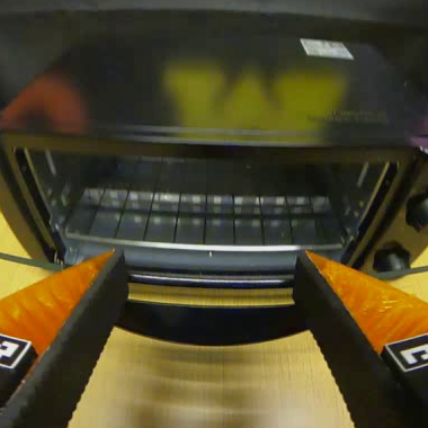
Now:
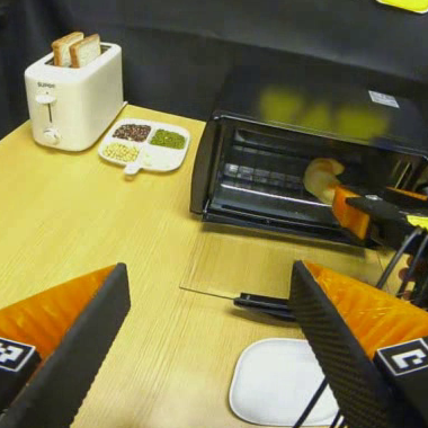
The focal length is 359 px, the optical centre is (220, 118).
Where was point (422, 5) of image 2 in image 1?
out of view
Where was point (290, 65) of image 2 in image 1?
[191, 29]
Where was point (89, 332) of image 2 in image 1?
on the gripper
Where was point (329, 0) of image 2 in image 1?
out of view
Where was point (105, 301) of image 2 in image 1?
on the gripper
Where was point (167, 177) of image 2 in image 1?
hidden
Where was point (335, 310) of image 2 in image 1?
on the gripper
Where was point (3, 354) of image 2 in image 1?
on the gripper
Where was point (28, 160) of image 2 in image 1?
out of view
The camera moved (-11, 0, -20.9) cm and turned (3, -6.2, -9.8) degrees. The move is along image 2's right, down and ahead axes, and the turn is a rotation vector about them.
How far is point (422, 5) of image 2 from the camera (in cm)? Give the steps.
In image 1: out of view, so can't triangulate
Depth by eye ~ 66.6 cm
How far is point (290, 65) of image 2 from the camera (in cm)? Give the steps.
In image 1: (191, 29)
Lens distortion: too large to triangulate
Depth by eye ~ 75.5 cm
